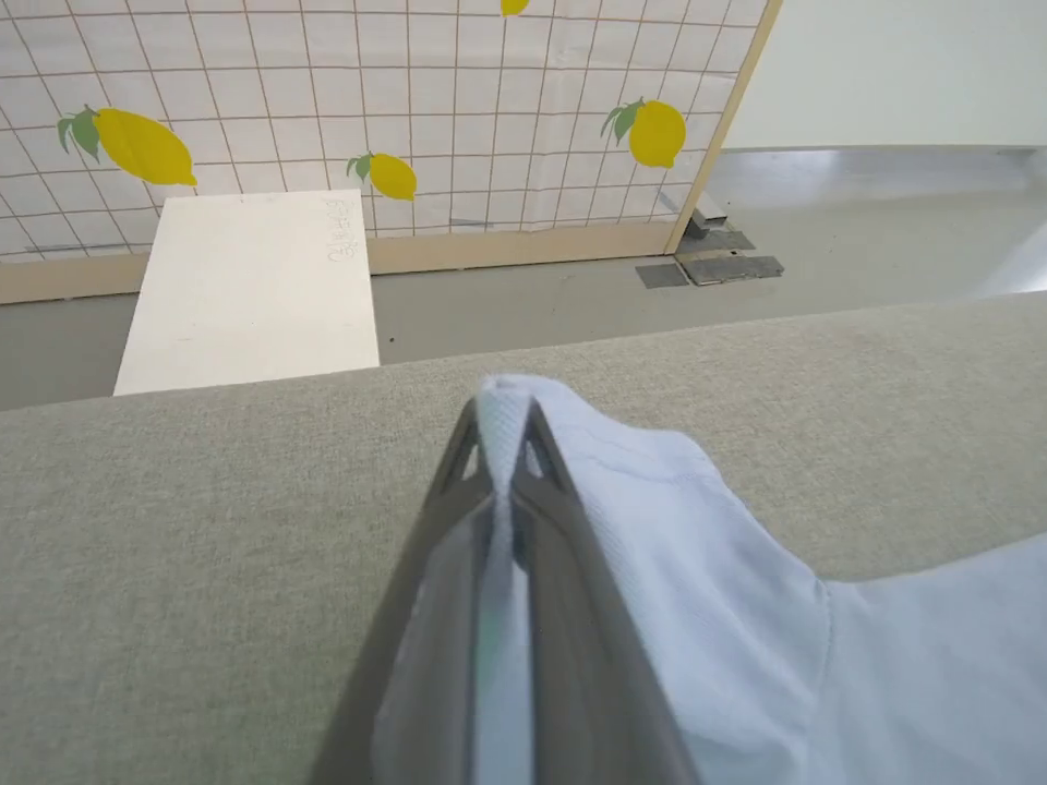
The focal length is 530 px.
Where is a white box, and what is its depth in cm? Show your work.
Location: (249, 288)
Edges: (138, 296), (369, 274)
Size in the image = √((369 − 138)² + (296 − 274)²) = 232 px
Actual size ≈ 22.6 cm
Distance = focal length × actual size / size in the image = 530 × 22.6 / 232 = 51.6 cm
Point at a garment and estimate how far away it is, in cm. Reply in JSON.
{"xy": [876, 655], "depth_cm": 14.4}
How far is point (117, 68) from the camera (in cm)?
49.1
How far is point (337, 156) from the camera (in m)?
0.608
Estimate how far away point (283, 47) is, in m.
0.509
